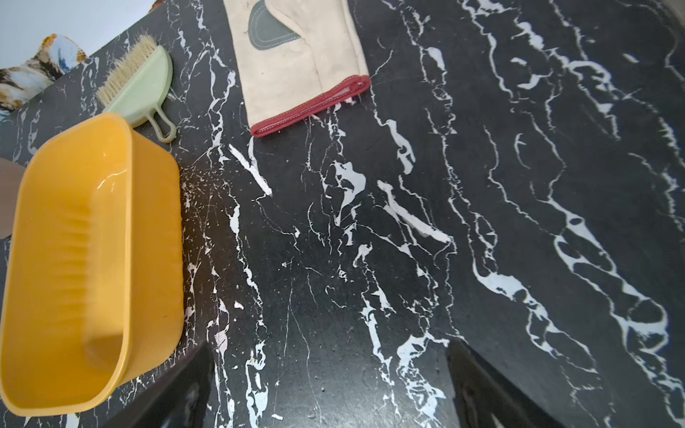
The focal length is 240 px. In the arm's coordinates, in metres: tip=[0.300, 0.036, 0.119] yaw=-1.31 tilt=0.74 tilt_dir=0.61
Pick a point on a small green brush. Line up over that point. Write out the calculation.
Small green brush: pixel (132, 94)
Going straight down, the gripper lands at: (372, 312)
Offset right in the picture: about -0.315 m
Offset up in the picture: about 0.248 m
Picture right, in the arm's axes = (cos(yaw), sin(yaw)) = (cos(-1.31), sin(-1.31)) = (0.258, -0.966)
Picture up, in the arm's axes = (-sin(yaw), cos(yaw)) = (0.966, 0.258)
Move = offset right * picture right + offset up * picture up = -0.315 * (0.258, -0.966) + 0.248 * (0.966, 0.258) = (0.158, 0.368) m
Goal = tip + move = (0.300, 0.036) + (0.158, 0.368) = (0.458, 0.404) m
Distance to move = sqrt(0.158^2 + 0.368^2) = 0.400 m
Lined up to begin with (within 0.02 m)? 0.400 >= 0.02, so no
